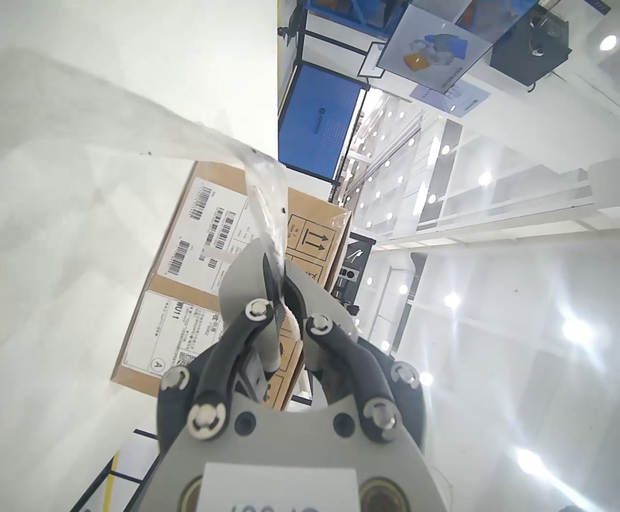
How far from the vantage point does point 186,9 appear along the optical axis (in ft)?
0.43

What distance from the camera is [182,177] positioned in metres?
0.21

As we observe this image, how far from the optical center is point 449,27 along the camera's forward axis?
1726 mm

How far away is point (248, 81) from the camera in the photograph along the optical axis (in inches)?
10.61

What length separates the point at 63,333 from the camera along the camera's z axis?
5.21 inches

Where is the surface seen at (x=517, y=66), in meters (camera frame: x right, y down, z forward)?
(2.440, -2.132, 2.258)

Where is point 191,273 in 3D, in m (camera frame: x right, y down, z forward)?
(-0.099, 0.012, 0.218)

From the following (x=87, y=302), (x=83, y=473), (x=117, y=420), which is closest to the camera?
(x=87, y=302)

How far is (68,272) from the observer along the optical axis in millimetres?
121

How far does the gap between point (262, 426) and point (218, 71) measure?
258 mm

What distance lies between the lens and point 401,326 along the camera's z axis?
643.4cm

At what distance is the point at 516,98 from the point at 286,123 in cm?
280.9

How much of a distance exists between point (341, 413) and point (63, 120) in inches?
6.04

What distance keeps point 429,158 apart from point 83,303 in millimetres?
6604

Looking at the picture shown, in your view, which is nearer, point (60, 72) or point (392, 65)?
point (60, 72)

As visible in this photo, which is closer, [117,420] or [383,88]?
[117,420]

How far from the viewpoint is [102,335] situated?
0.18 m

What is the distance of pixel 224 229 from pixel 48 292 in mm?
133

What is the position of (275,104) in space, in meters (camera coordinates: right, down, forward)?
(-0.040, -0.302, 0.439)

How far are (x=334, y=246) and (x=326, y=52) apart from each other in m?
3.55

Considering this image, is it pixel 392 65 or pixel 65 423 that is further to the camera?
pixel 392 65

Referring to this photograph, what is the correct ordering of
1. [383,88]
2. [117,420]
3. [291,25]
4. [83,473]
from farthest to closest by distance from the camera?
[383,88] > [291,25] > [117,420] > [83,473]

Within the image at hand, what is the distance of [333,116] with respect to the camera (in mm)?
3107
